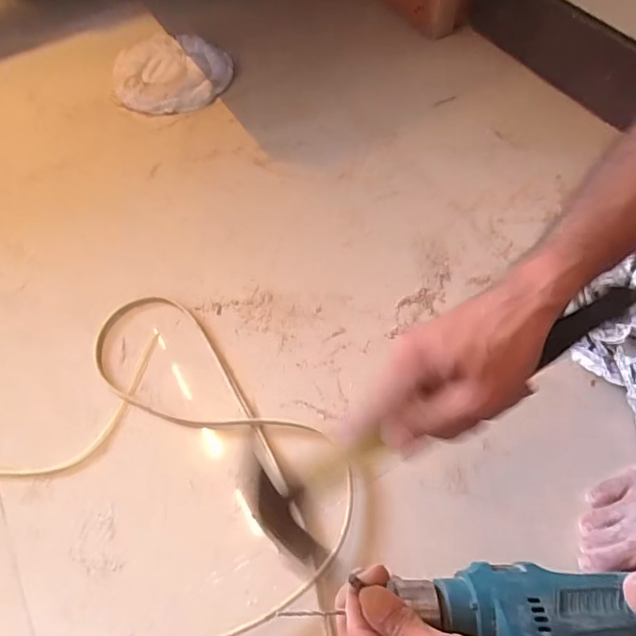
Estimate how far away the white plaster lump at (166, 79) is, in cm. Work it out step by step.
Edge pixels: (112, 73), (234, 73)
Physical span ≈ 19.8 cm
Apparent span = 234 − 112 = 122 px
Focal length ≈ 490 px
Distance = focal length × physical span / apparent span = 490 × 19.8 / 122 = 79.5 cm
